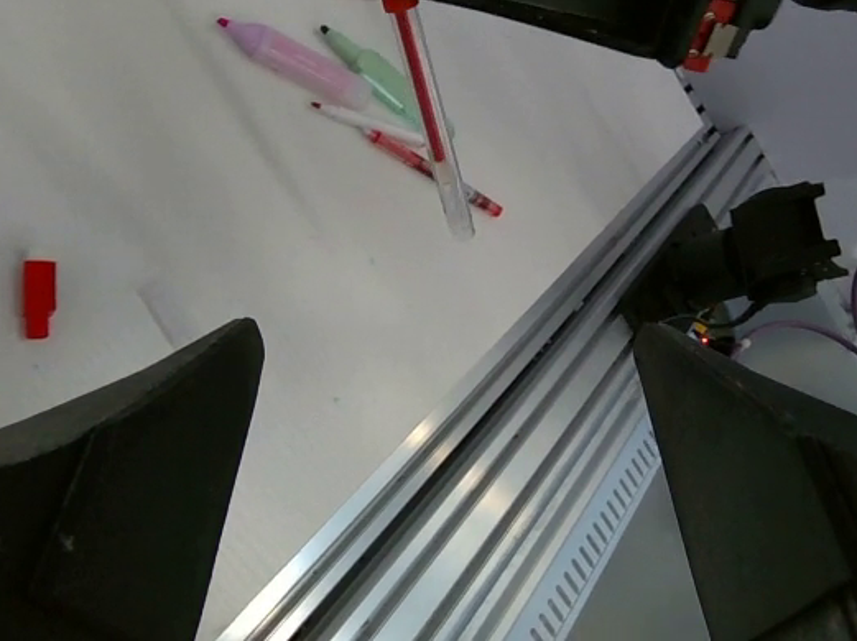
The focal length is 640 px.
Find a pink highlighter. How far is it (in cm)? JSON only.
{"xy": [324, 78], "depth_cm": 40.6}
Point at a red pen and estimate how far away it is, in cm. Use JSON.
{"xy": [390, 147], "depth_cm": 43.0}
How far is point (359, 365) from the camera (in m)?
0.376
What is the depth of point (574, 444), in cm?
46.6
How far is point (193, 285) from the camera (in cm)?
32.9
